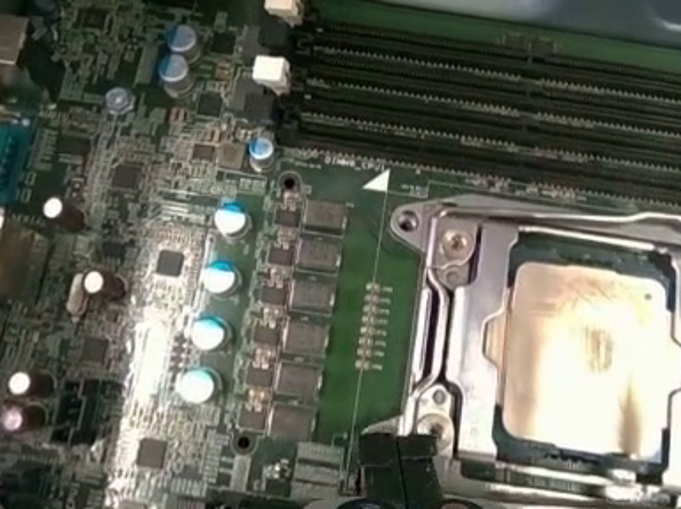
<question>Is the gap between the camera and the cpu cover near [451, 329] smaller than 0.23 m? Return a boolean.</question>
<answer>true</answer>
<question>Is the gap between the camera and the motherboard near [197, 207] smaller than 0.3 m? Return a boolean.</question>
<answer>true</answer>
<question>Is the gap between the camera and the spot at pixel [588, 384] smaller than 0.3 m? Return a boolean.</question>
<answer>true</answer>
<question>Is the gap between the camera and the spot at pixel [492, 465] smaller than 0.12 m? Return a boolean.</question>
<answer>false</answer>
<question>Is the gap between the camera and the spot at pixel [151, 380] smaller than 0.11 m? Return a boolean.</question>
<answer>false</answer>
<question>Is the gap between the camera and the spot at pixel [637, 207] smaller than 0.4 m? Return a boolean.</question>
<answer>true</answer>
